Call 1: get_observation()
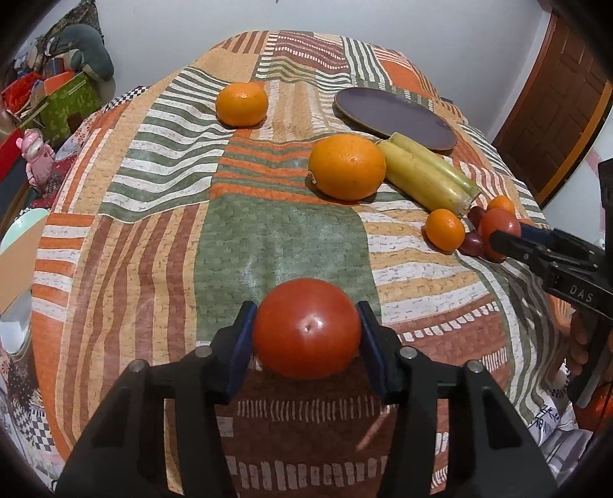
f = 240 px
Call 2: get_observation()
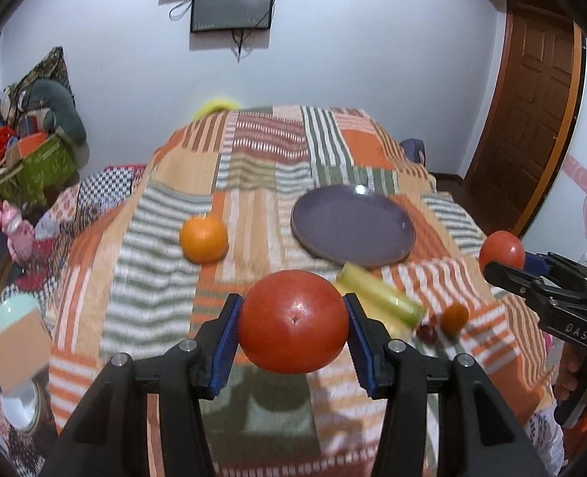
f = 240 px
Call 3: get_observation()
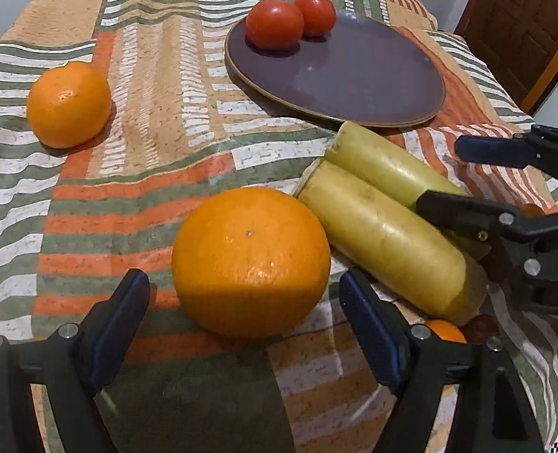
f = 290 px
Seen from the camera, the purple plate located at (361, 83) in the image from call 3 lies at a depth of 20.9 centimetres.
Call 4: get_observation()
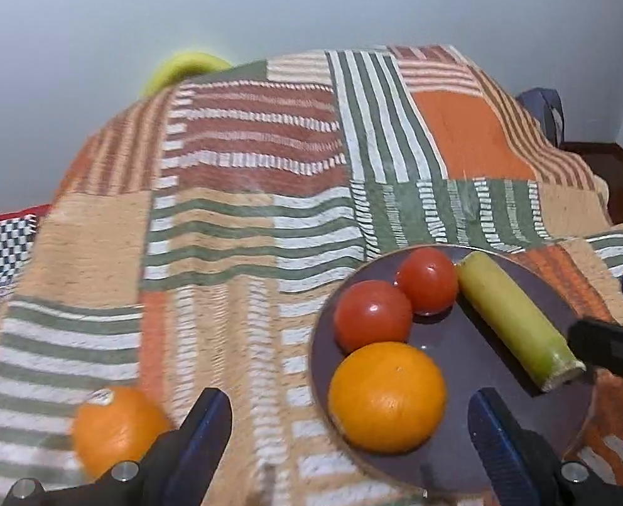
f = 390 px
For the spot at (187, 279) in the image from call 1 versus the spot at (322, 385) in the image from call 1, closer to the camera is the spot at (322, 385) in the image from call 1.
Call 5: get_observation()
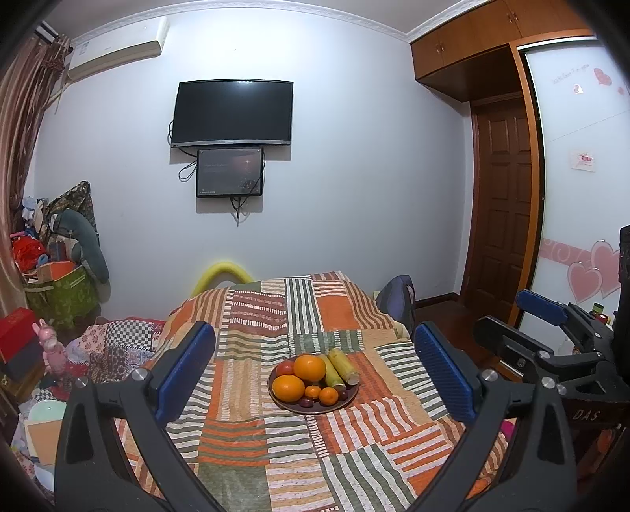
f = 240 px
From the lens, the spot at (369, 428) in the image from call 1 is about 8.8 centimetres away.
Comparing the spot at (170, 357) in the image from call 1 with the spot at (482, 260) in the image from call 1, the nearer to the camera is the spot at (170, 357) in the image from call 1.
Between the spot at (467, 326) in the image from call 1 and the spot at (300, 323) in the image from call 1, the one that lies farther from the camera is the spot at (467, 326) in the image from call 1.
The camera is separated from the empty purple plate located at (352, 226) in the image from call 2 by 37.2 centimetres.
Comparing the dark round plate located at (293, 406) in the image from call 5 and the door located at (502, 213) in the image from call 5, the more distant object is the door.
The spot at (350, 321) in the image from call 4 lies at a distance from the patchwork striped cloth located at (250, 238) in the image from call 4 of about 14.2 centimetres.
